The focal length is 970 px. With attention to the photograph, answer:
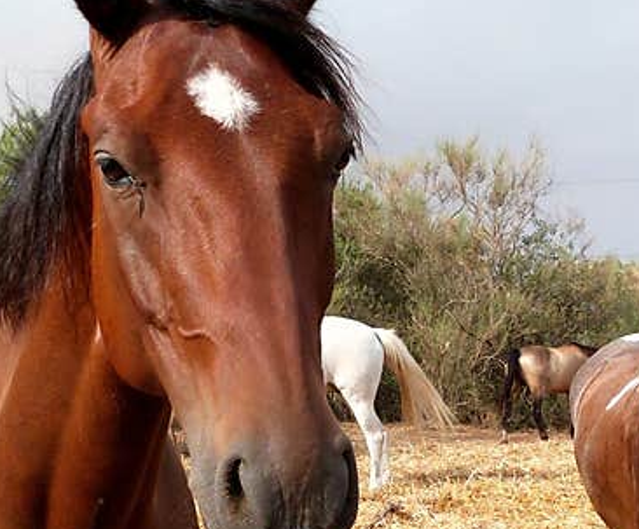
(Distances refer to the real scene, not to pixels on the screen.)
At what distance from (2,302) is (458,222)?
21.1m

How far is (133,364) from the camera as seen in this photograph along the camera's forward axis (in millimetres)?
1601

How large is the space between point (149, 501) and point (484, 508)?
8401 millimetres

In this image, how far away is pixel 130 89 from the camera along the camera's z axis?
155 centimetres

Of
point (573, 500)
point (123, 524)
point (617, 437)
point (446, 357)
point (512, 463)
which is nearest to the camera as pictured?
point (123, 524)

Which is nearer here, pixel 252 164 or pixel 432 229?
pixel 252 164

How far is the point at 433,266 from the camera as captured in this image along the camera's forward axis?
22.3m

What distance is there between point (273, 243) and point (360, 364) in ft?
37.3

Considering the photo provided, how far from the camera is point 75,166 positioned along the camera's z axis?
1.80 meters

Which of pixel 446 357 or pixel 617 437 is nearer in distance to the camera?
pixel 617 437

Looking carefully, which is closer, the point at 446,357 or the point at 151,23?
the point at 151,23

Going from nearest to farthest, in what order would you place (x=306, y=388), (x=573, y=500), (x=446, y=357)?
(x=306, y=388)
(x=573, y=500)
(x=446, y=357)

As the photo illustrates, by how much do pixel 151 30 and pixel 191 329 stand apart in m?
0.55

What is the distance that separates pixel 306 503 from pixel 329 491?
0.03m

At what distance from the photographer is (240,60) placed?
5.03ft

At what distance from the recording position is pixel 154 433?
1838mm

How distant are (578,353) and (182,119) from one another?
54.6 ft

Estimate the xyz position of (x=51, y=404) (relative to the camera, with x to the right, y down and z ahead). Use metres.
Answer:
(-0.51, 0.26, 1.81)

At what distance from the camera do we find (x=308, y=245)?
142 cm

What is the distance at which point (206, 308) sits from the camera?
1.34 m

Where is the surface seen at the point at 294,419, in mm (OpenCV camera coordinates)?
(-32, 193, 1190)

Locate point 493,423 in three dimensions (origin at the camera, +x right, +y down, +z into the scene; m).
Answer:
(3.71, 3.40, 20.53)

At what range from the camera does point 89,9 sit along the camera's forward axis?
5.54 feet
